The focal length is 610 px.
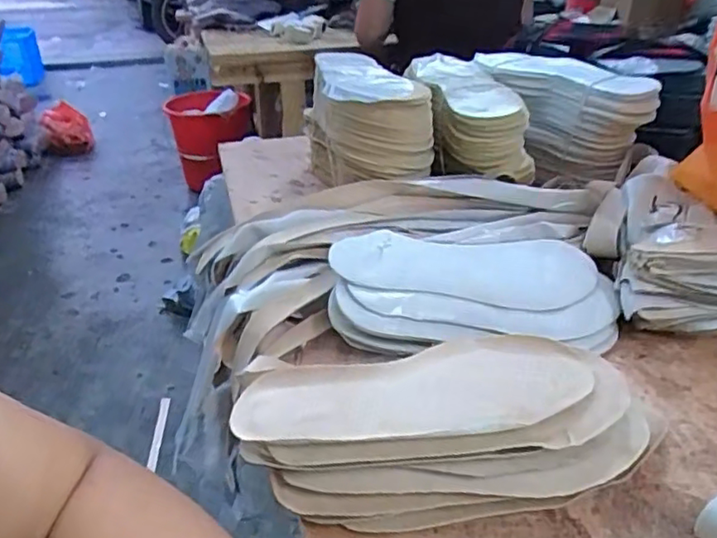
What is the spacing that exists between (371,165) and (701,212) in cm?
32.4

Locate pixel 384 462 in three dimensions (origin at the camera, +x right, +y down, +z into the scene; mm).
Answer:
(16, 117, 372)

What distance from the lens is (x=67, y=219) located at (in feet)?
7.924

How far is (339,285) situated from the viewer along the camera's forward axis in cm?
51.4

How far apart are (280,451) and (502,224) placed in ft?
1.131

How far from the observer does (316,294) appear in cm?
52.2

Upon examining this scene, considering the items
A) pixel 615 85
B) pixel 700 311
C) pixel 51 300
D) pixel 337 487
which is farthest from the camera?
pixel 51 300

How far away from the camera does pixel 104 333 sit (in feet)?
5.827

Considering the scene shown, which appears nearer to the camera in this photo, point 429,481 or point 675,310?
point 429,481

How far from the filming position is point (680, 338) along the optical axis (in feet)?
1.746

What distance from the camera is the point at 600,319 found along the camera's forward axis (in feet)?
1.716

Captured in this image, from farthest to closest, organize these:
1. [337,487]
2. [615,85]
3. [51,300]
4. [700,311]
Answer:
[51,300], [615,85], [700,311], [337,487]

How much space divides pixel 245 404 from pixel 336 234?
8.96 inches

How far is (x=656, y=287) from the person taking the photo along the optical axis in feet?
1.682

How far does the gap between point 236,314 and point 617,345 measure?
1.081 ft

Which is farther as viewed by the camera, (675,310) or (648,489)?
(675,310)

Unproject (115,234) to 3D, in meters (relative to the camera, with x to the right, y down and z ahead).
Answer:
(-0.901, -0.127, 2.274)

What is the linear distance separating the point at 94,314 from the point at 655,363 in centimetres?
168.6

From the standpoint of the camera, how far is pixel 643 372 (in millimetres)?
494

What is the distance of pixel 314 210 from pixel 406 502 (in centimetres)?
34.6

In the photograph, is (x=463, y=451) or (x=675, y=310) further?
(x=675, y=310)

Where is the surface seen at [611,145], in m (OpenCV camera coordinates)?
(0.304, -0.149, 0.738)

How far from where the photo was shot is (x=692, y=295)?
1.649 feet
